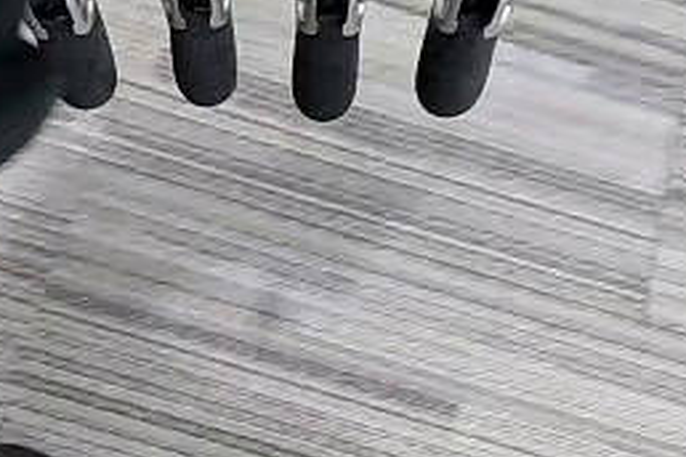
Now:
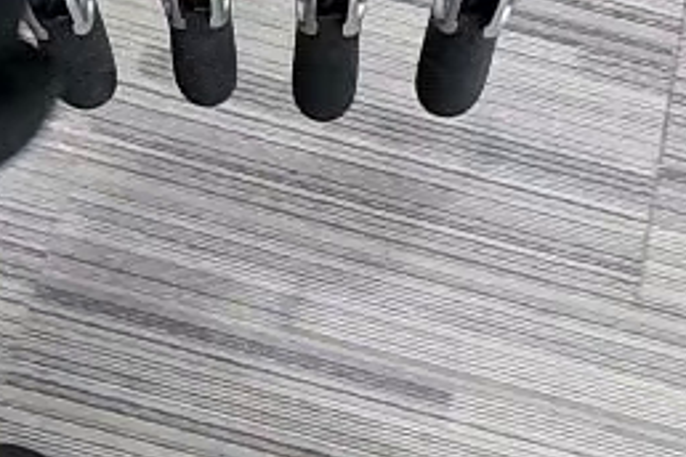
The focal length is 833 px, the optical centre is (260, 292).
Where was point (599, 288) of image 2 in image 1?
[606, 305]
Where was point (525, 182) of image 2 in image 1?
[534, 197]
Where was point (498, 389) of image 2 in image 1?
[505, 402]
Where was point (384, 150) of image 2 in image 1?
[389, 159]
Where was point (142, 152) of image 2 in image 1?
[145, 153]
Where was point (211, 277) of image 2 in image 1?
[220, 282]
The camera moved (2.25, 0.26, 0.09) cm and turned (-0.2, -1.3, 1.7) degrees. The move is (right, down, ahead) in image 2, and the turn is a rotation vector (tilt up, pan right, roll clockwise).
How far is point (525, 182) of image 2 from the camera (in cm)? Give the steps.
Match in image 1: (534, 197)
Lens distortion: small
With the camera's turn undone = (534, 197) rotated by (0.2, 1.3, -1.7) degrees = (552, 185)
Disparity in x = 552 - 525 = 27 px
Pixels from centre = 552 - 260 = 292 px
Depth = (focal length * move right - pixels from centre * move ahead) / disparity = (833 * 2.25 - 292 * 0.09) / 27 = (1874.25 - 26.28) / 27 = 1847.97 / 27 = 68.4 cm
